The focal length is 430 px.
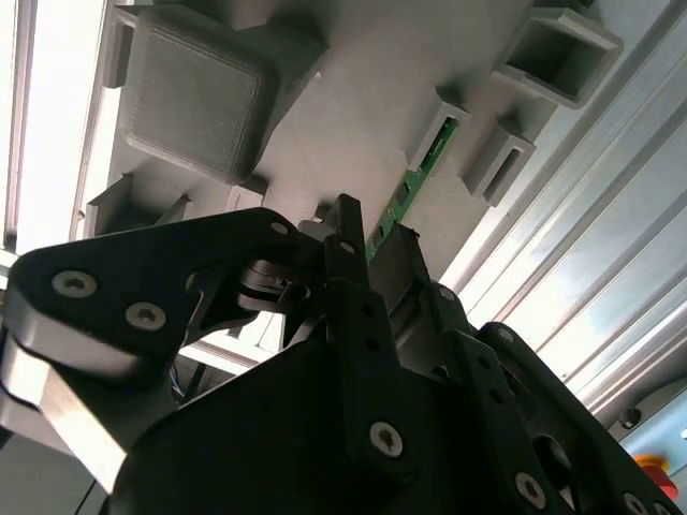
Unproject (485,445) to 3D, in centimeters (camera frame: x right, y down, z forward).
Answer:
(2.5, 3.3, 7.3)

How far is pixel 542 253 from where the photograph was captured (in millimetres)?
263

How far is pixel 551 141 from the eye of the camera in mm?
227

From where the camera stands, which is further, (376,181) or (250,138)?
(376,181)

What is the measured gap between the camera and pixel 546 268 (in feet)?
0.88

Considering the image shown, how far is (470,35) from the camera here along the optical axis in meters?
0.20

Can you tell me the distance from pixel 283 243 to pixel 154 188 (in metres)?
0.17

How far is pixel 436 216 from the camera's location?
0.25 meters

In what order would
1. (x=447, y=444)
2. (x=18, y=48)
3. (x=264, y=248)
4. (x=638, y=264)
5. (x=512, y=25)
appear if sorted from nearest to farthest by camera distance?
1. (x=447, y=444)
2. (x=264, y=248)
3. (x=512, y=25)
4. (x=18, y=48)
5. (x=638, y=264)

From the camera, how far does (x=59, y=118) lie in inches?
9.21

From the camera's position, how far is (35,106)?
231 millimetres

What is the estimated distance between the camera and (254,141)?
3.55 inches

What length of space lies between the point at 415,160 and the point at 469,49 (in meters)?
0.06

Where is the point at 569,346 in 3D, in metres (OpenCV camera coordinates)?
(0.162, 0.066, 0.301)

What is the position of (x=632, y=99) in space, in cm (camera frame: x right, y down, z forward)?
(14.7, -7.9, 21.3)

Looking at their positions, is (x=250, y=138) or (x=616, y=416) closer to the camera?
(x=250, y=138)

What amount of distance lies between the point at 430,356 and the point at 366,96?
0.15 metres

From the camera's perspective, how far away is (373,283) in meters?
0.15

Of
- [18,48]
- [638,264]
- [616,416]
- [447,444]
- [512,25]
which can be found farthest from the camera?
[616,416]

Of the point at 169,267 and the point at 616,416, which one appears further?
the point at 616,416

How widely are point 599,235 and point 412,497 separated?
242 mm

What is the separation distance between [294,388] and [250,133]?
0.05 meters

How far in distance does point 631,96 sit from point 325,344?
8.58 inches
